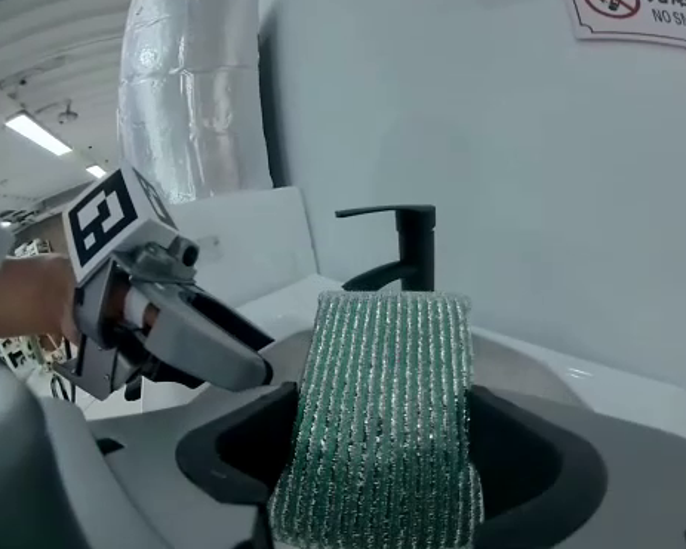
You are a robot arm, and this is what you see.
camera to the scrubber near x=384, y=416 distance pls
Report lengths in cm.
About 7.5 cm from the camera.

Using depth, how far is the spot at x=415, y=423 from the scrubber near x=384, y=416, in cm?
Somewhere around 1.2 cm.

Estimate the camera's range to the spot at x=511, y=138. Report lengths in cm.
Its depth is about 19.0 cm.

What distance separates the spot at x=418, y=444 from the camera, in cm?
Roughly 6.7 cm from the viewpoint.

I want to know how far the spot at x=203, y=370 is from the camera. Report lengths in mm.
Its depth is about 116 mm.

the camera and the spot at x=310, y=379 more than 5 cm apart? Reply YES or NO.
YES

